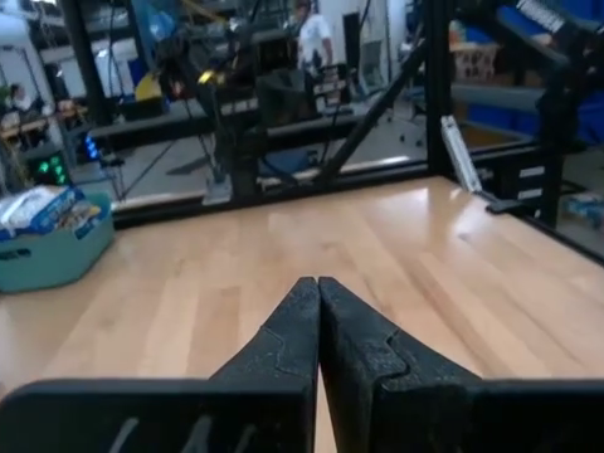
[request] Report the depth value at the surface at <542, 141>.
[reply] 80.4 cm.
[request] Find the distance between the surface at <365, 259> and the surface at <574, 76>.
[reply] 56.2 cm.
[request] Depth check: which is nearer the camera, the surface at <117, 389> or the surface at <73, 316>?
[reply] The surface at <117, 389>.
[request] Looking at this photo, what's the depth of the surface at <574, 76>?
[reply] 74.1 cm.
